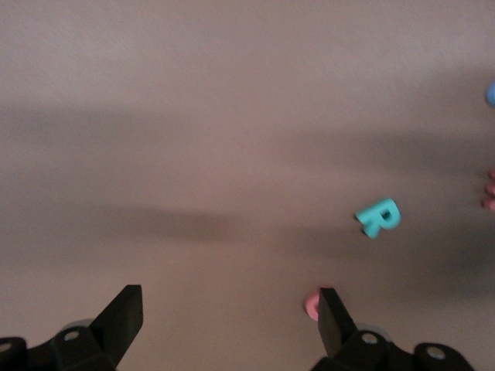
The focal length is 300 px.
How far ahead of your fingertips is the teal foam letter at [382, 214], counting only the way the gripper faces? The teal foam letter at [382, 214]: 11.6 cm.
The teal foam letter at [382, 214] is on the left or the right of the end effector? Confirmed: right.
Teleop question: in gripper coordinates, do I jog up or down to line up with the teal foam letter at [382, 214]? It's up in the gripper's frame.
